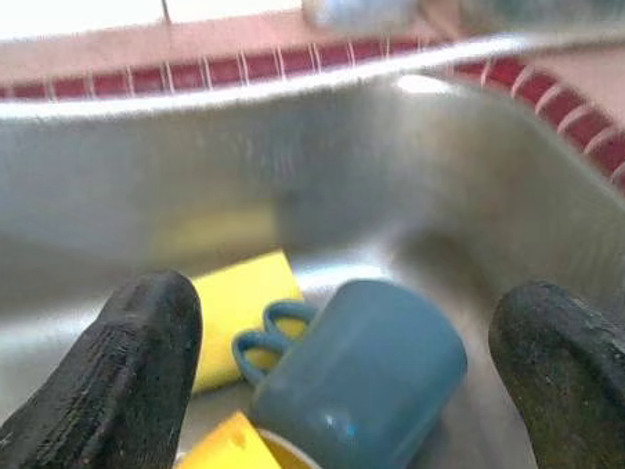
### For this image, determine the depth of point (411, 76).
A) 0.52 m
B) 0.29 m
B)

### Which is farther away in this picture, point (577, 170) or point (338, 253)?
A) point (577, 170)
B) point (338, 253)
B)

### Judge whether point (223, 295) lies more than 0.69 m away from the camera.
A) Yes
B) No
B)

### What's the distance to point (263, 210) from the camera position?
A) 0.99 m
B) 0.57 m
C) 0.33 m
C)

### Could you estimate how far the blue mug seen at (364, 375) is from the camera?
A) 0.24 m
B) 0.38 m
A)

### Distance of point (456, 22) from the lens?
A) 0.29 m
B) 0.16 m
A)

### Quick one: depth of point (223, 338)?
A) 0.31 m
B) 0.93 m
C) 0.54 m
A)

### Measure point (577, 170) to the blue mug seen at (364, 375), straight line.
A) 0.12 m
B) 0.06 m
C) 0.09 m
A)

